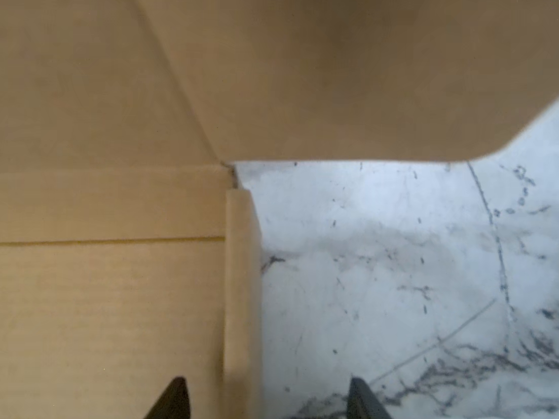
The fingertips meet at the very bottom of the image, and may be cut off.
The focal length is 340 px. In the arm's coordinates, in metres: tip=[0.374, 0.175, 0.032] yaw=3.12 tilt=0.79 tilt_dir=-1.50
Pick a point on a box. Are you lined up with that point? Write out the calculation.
Box: pixel (34, 334)
Where the gripper would land, going straight down: (271, 386)
Offset right in the image ≈ -0.084 m
Offset up in the image ≈ 0.015 m
Image right, in the arm's axes = (cos(yaw), sin(yaw)) = (cos(3.12), sin(3.12)) = (-1.000, 0.022)
Image up, in the arm's axes = (-sin(yaw), cos(yaw)) = (-0.022, -1.000)
Move = offset right × image right + offset up × image up = -0.084 × (-1.000, 0.022) + 0.015 × (-0.022, -1.000) = (0.084, -0.017) m
New position = tip + move = (0.374, 0.175) + (0.084, -0.017) = (0.458, 0.158) m
Distance to move = √(0.084² + (-0.017)²) = 0.086 m
Lined up (within 0.02 m)? 0.086 ≥ 0.02, so no
